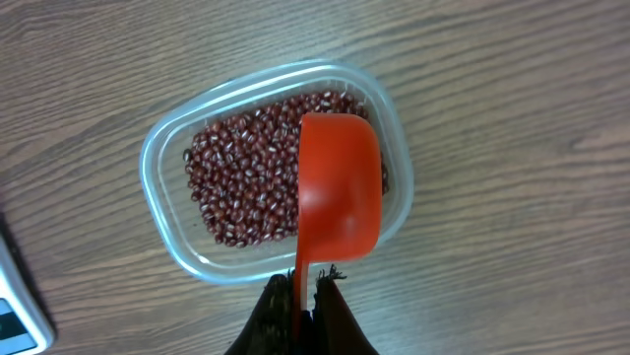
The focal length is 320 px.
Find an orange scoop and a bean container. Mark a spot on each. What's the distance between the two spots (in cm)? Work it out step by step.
Orange scoop: pixel (340, 152), depth ≈ 9.4 cm
Bean container: pixel (223, 265), depth ≈ 21.7 cm
Difference in the image plane ≈ 9.6 cm
Depth difference = 21.7 - 9.4 = 12.3 cm
Distance = √(difference in the image plane² + depth difference²) = √(9.6² + 12.3²) = 15.6 cm
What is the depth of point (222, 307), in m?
0.284
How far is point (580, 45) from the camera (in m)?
0.232
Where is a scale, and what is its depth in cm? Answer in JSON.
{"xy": [27, 335], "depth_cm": 28.1}
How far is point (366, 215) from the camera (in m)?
0.094
